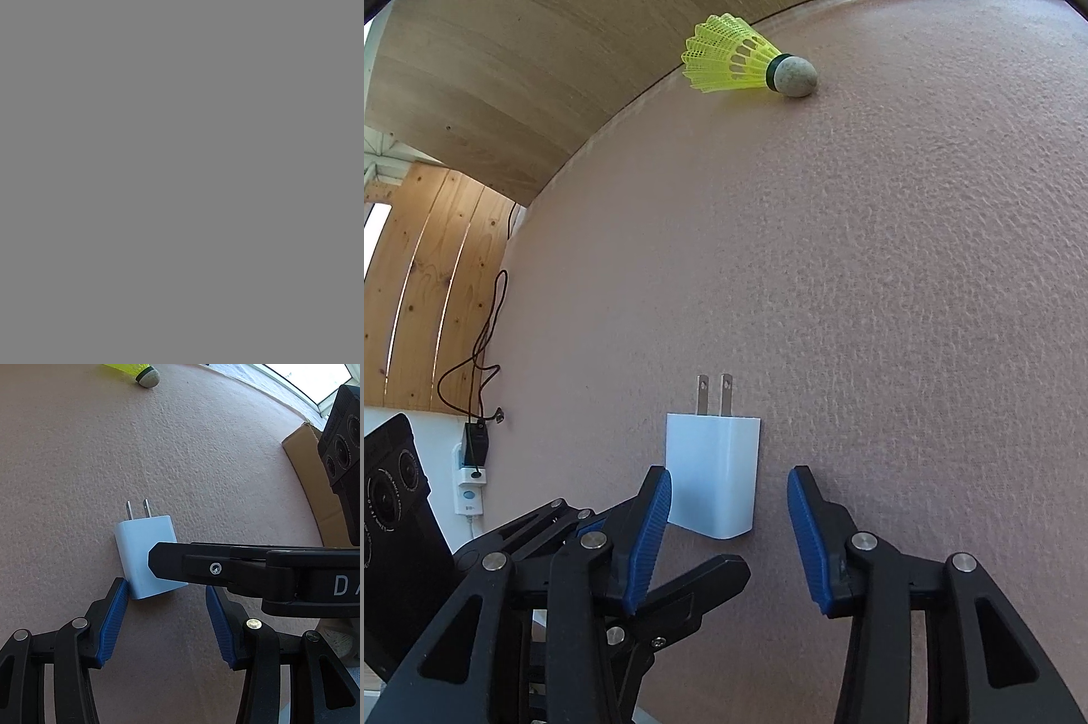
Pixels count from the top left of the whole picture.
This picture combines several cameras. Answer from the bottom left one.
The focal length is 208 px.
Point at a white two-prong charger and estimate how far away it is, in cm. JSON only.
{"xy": [145, 555], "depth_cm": 12.5}
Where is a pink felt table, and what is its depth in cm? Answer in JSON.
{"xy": [32, 484], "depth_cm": 12.1}
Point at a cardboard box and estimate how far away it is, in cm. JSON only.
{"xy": [311, 478], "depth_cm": 26.8}
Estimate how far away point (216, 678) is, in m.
0.127
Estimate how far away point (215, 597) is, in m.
0.100
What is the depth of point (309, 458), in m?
0.264
